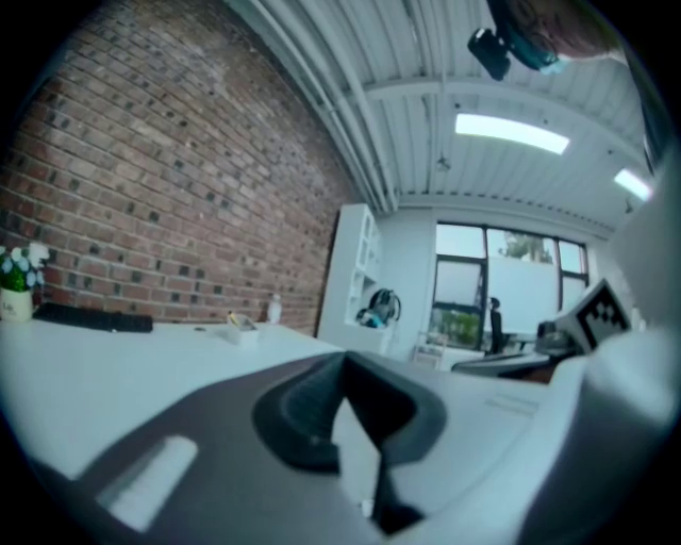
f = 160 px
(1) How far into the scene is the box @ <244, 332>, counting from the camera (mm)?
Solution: roughly 507 millimetres
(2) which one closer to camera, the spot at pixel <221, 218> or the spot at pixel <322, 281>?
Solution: the spot at pixel <221, 218>
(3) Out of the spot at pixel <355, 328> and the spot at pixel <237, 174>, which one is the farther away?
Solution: the spot at pixel <355, 328>
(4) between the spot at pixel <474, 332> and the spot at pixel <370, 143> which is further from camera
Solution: the spot at pixel <474, 332>
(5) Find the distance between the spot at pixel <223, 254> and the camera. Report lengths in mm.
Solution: roughly 672 millimetres
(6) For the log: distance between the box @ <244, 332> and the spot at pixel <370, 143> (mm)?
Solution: roughly 1958 millimetres
